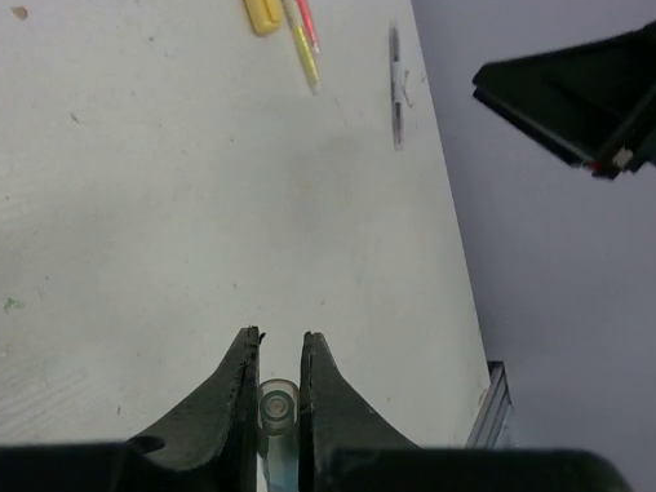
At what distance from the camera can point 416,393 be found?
52.1 centimetres

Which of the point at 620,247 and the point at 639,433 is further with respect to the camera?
the point at 639,433

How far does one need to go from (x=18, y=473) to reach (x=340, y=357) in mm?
378

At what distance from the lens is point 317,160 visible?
0.41 meters

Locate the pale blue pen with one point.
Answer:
(276,415)

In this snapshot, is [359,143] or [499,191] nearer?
[359,143]

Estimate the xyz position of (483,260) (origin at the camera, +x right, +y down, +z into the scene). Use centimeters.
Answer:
(23.1, 2.1, 75.1)

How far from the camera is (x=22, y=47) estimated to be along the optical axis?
0.21 metres

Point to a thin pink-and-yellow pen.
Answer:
(305, 13)

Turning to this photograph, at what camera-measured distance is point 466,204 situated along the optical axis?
0.74 m

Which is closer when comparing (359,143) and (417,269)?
(359,143)

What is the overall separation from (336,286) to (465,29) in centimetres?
44.9

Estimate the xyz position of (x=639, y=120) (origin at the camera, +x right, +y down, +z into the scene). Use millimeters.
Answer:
(162, -65, 263)

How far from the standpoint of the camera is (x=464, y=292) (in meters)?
0.69

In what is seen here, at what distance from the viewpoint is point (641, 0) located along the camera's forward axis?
57.6 centimetres

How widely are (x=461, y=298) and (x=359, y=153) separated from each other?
299 millimetres

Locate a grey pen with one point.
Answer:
(397, 66)

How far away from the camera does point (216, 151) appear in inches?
12.16

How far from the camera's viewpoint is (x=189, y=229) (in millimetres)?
282

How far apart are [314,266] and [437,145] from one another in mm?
353
